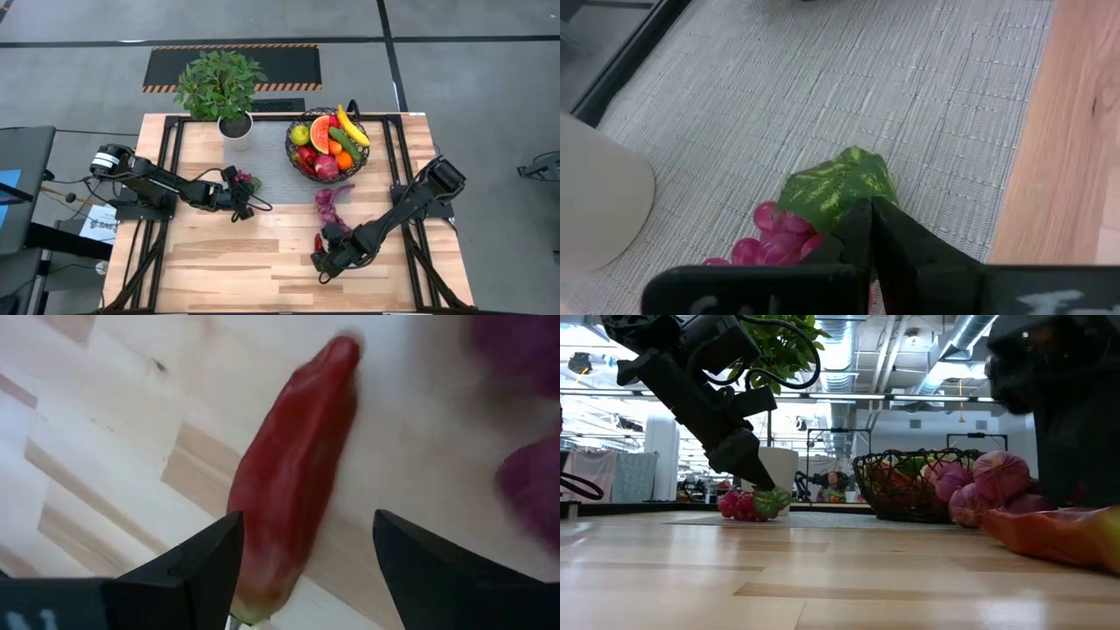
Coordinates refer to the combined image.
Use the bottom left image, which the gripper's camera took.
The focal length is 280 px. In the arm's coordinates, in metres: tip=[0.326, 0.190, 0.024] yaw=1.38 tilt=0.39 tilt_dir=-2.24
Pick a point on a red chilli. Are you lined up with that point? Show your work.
Red chilli: at (293, 481)
Where the gripper would land: (318, 509)
Offset right in the image ~ -0.009 m
Offset up in the image ~ 0.014 m
Image right, in the arm's axes = (cos(yaw), sin(yaw)) = (cos(1.38), sin(1.38)) = (0.190, 0.982)
Image up, in the arm's axes = (-sin(yaw), cos(yaw)) = (-0.982, 0.190)
Move = offset right * image right + offset up * image up = -0.009 * (0.190, 0.982) + 0.014 * (-0.982, 0.190) = (-0.015, -0.006) m
Goal = tip + move = (0.326, 0.190) + (-0.015, -0.006) = (0.311, 0.184) m
Distance to move = sqrt((-0.015)**2 + (-0.006)**2) = 0.016 m
Lined up (within 0.02 m)? 0.016 < 0.02, so yes
